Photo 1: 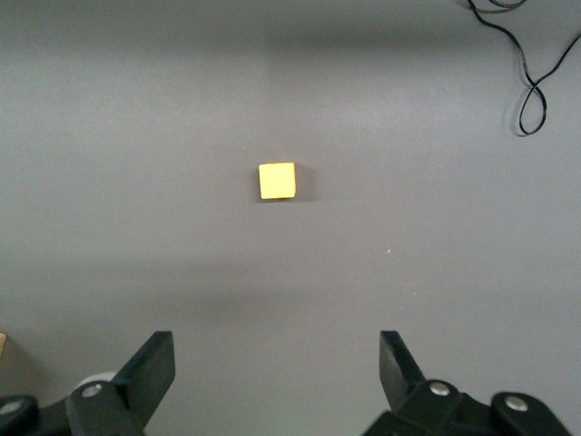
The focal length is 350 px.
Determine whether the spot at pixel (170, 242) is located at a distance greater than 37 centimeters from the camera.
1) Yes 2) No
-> 1
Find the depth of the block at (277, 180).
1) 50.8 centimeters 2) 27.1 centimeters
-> 1
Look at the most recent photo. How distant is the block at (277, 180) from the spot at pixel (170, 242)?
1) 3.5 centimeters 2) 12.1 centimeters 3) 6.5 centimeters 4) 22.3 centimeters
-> 4
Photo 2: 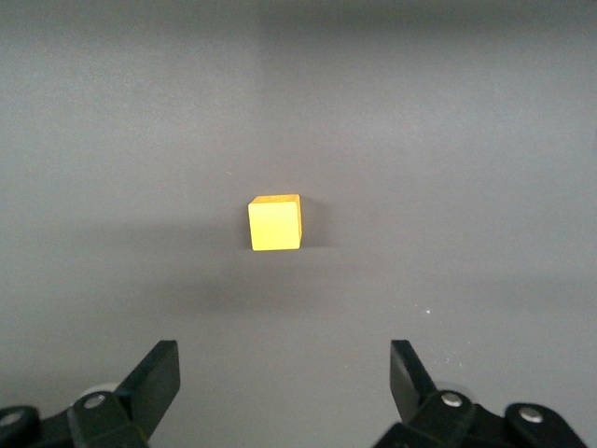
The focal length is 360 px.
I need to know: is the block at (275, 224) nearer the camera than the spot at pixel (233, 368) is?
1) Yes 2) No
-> 1
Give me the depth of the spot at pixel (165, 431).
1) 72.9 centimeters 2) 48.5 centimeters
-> 2
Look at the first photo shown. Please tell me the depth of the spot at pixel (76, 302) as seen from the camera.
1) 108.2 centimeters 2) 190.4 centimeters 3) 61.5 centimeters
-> 3
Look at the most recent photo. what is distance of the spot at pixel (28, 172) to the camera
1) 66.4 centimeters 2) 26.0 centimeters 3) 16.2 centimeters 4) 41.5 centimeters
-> 4
